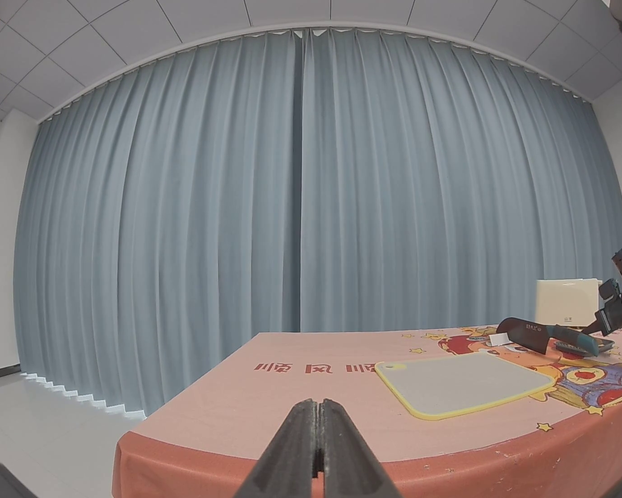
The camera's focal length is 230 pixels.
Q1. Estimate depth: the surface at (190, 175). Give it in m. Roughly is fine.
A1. Approximately 1.32 metres.

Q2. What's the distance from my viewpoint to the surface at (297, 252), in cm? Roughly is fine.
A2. Approximately 123 centimetres.

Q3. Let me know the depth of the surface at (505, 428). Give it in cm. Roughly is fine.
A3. Approximately 15 centimetres.

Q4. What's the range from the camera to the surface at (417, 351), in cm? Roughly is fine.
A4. Approximately 46 centimetres.

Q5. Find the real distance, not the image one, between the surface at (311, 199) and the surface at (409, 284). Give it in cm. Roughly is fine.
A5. Approximately 69 centimetres.

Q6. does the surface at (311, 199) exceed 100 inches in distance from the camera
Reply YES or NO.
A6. NO.

